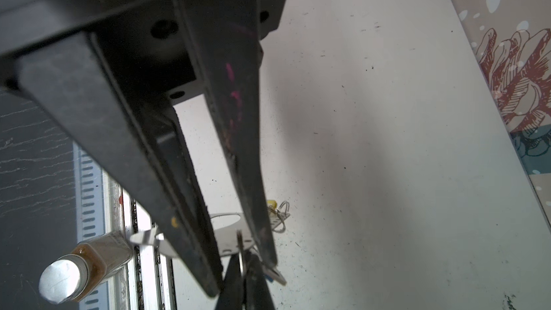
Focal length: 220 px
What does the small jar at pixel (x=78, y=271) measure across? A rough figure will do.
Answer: roughly 5 centimetres
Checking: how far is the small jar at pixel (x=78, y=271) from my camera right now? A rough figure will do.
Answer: roughly 24 centimetres
